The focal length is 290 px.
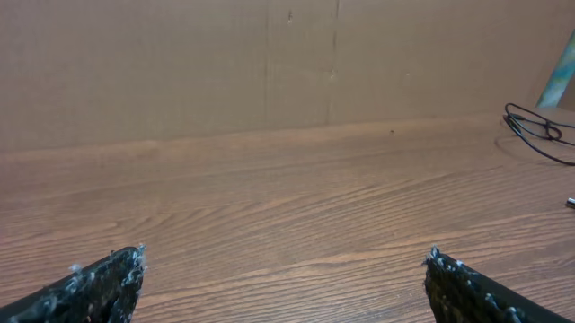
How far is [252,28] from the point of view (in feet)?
1.80

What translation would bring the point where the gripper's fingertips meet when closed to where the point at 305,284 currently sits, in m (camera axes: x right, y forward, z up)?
(0.019, 0.200, -0.091)

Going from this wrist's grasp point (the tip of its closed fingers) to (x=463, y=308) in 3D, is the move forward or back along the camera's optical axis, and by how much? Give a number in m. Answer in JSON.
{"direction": "back", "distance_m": 0.017}

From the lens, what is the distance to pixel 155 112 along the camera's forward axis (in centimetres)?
56.7

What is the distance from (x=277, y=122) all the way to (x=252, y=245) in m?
0.36

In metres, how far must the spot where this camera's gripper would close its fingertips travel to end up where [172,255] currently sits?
0.27

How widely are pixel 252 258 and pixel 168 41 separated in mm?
416

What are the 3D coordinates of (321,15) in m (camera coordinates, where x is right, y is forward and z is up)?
(0.064, 0.573, 0.288)

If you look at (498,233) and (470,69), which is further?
(470,69)

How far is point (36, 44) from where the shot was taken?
1.539 ft

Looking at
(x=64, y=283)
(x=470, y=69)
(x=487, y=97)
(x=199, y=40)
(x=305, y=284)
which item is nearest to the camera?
(x=64, y=283)

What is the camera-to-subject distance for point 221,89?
583 millimetres

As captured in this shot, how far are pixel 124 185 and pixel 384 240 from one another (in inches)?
15.01

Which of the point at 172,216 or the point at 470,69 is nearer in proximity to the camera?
the point at 172,216

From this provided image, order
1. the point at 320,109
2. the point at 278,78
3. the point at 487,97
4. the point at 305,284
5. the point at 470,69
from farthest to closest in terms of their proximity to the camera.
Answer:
the point at 487,97 → the point at 470,69 → the point at 320,109 → the point at 278,78 → the point at 305,284

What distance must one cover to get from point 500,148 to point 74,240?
29.25 inches

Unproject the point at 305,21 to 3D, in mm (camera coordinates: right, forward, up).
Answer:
(32, 570, 276)

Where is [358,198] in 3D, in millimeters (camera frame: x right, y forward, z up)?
(102, 428, -54)

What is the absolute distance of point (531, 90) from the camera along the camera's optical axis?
82.2 centimetres

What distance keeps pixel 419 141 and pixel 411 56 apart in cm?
20.7

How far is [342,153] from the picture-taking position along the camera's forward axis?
553 mm

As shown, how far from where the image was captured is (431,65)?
694mm

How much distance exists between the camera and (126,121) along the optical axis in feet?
1.84

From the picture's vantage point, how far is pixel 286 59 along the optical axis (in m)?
0.59

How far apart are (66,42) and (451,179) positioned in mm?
677

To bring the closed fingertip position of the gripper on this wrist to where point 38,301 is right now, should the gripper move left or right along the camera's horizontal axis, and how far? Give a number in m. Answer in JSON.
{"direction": "left", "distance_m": 0.050}

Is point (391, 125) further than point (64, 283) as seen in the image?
Yes
